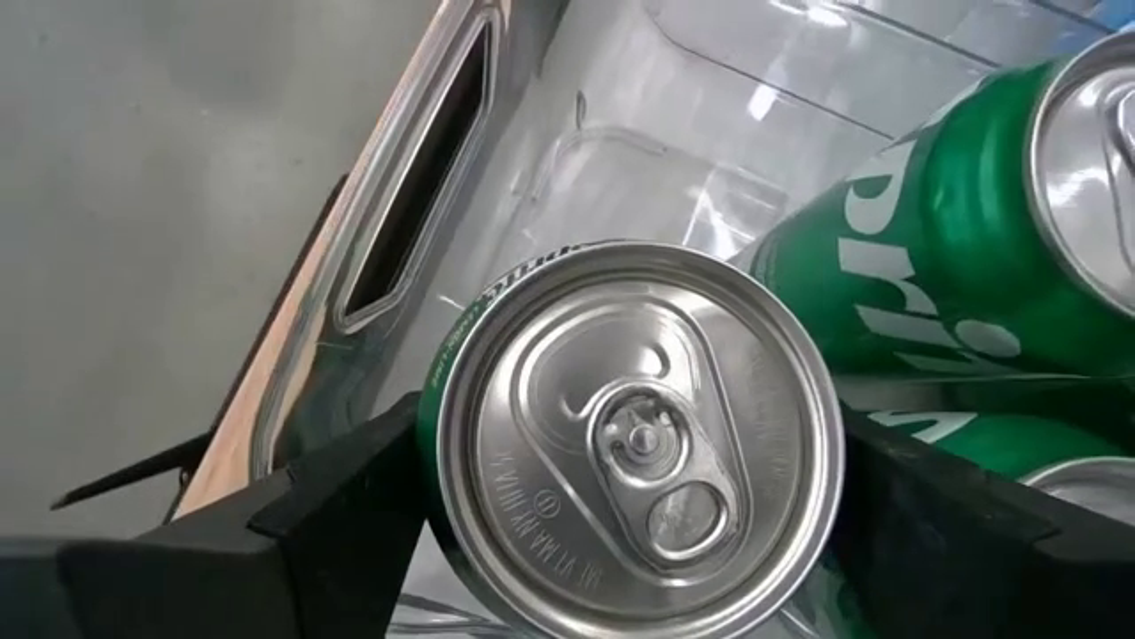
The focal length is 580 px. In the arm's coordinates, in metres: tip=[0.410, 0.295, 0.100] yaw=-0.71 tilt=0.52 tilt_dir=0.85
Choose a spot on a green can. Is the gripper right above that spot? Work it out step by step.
Green can: pixel (634, 441)
Spot straight below the gripper: (624, 425)
Gap right in the picture ≈ -0.001 m
Gap up in the picture ≈ -0.002 m
Picture right, in the arm's axes = (cos(yaw), sin(yaw)) = (cos(-0.71), sin(-0.71)) = (0.758, -0.652)
Picture up, in the arm's axes = (-sin(yaw), cos(yaw)) = (0.652, 0.758)
Move = gap right × picture right + gap up × picture up = -0.001 × (0.758, -0.652) + (-0.002) × (0.652, 0.758) = (-0.002, -0.001) m
New position = tip + move = (0.410, 0.295) + (-0.002, -0.001) = (0.408, 0.294) m
Length of the move = √((-0.002)² + (-0.001)²) = 0.002 m
Lined up (within 0.02 m)? 0.002 < 0.02, so yes
